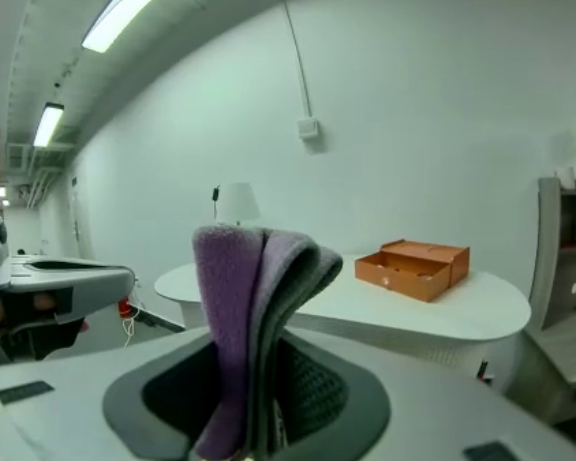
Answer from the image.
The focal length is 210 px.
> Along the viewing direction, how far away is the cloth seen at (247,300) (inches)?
3.3 inches
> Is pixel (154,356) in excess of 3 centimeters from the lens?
yes
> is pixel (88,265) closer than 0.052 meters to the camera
no
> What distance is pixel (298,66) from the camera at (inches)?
34.3 inches
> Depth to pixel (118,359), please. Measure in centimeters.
5.2 centimeters
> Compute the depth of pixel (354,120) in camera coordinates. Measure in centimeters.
83.9 centimeters
